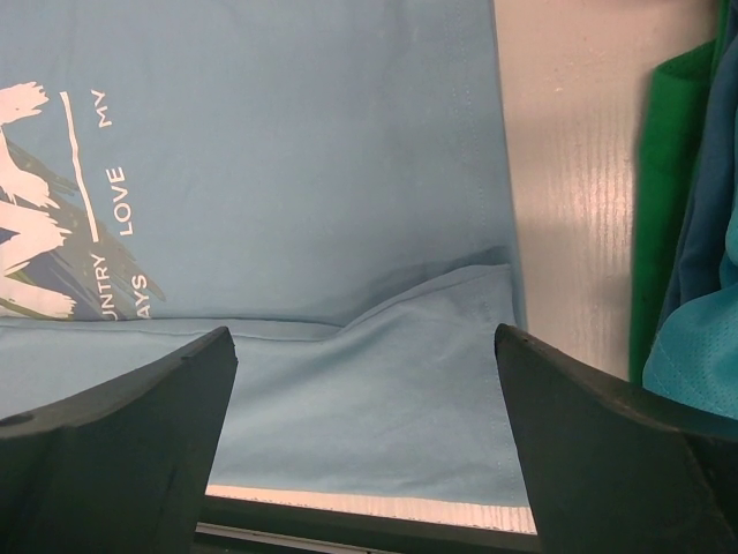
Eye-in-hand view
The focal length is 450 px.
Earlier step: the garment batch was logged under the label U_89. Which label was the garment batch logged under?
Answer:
The garment batch was logged under the label U_89.
Under 4 inches from the camera, the blue tee at (709, 231)? Write 1 for yes and 0 for no.
Answer:
0
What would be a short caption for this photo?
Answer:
Gripper above a folded blue printed garment
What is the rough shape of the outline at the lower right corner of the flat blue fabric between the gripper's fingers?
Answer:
Roughly a right-angled corner
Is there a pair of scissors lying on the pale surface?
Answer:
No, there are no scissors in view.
